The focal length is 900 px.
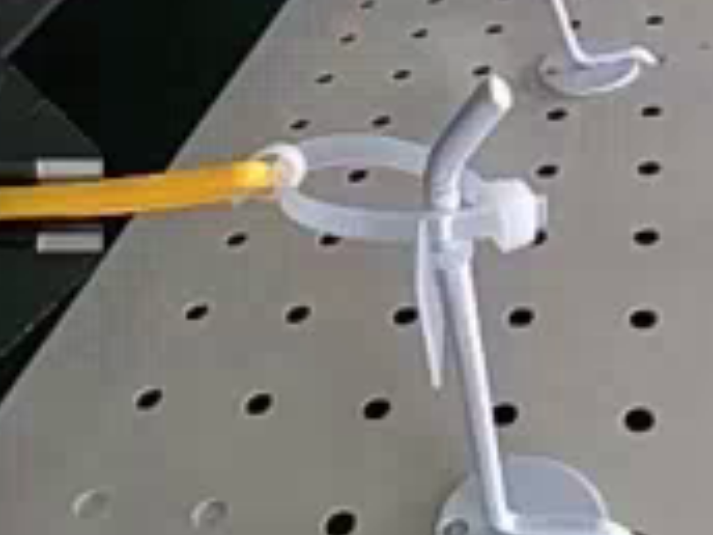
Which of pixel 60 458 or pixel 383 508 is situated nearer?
pixel 383 508

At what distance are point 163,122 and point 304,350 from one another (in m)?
0.268

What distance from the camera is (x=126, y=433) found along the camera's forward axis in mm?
220

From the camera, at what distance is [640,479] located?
0.578 feet

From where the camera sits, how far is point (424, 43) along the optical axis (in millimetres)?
330

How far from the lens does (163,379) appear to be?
230 millimetres

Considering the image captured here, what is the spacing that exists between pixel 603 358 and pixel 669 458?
0.098 ft

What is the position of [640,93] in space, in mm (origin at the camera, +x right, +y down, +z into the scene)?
(90, -55, 274)

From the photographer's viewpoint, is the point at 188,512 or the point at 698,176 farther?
the point at 698,176

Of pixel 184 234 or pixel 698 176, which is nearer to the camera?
pixel 698 176

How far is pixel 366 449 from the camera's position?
19.9cm

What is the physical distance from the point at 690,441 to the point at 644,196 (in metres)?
0.080

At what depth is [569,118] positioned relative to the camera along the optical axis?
27.3cm

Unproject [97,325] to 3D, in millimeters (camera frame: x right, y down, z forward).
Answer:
(-68, 15, 252)

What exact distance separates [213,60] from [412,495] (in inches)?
14.25

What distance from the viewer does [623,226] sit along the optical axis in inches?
9.08

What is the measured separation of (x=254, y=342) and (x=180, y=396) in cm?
2.2

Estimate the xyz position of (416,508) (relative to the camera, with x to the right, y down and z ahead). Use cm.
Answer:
(1.3, 4.8, 18.5)

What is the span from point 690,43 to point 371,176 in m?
0.118

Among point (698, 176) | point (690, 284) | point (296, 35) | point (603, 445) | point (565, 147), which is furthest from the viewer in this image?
point (296, 35)

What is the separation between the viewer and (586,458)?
0.183 m

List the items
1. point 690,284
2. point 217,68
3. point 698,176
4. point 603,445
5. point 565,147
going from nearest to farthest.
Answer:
point 603,445
point 690,284
point 698,176
point 565,147
point 217,68

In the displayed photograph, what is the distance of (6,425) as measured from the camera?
0.759ft
